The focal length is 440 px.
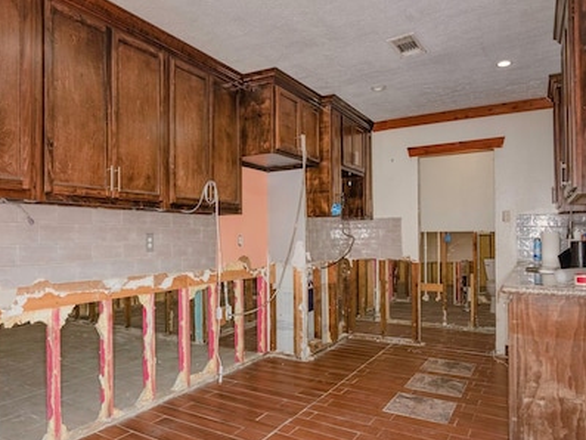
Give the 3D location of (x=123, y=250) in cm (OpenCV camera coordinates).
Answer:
(-130, 23, 319)

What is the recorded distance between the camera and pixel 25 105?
215 cm

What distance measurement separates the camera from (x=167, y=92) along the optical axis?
10.2 ft

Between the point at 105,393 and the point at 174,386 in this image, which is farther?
the point at 174,386

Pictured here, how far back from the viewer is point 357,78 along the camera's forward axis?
405 centimetres

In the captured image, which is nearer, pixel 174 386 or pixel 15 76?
pixel 15 76

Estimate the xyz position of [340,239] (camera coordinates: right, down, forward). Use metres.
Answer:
(0.55, 0.25, 5.43)

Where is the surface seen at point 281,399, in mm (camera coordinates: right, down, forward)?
(-103, 1364, 3282)

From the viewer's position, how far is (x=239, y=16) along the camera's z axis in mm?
2803

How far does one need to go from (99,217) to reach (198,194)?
77 centimetres

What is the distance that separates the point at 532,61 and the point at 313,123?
1.87m

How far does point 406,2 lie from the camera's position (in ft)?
8.98

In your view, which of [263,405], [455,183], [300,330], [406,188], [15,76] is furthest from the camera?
[455,183]

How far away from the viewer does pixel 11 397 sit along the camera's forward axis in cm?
303

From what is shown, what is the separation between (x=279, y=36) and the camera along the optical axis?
123 inches

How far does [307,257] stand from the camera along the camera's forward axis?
4.55 metres

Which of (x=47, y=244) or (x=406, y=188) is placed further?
(x=406, y=188)

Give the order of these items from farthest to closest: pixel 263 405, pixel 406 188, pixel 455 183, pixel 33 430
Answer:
1. pixel 455 183
2. pixel 406 188
3. pixel 263 405
4. pixel 33 430

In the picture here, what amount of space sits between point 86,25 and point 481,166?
21.8 feet

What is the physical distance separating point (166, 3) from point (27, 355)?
147 inches

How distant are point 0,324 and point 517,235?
16.0 feet

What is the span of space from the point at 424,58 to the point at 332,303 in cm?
271

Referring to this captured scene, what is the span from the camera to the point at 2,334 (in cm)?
527
